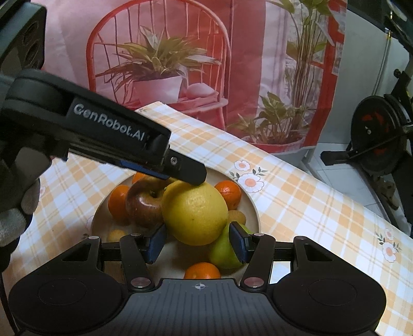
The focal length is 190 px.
**Question:** What's the distance to the big yellow lemon at pixel (196, 214) from the camera position?
**Answer:** About 12.6 cm

**Question:** Of the beige bowl at pixel (252, 208) and the green fruit at pixel (223, 253), which one is farther from the camera?
**Answer:** The beige bowl

**Question:** Could you check which is nearer to the camera, point (242, 158) or the red apple at pixel (144, 204)?
**Answer:** The red apple at pixel (144, 204)

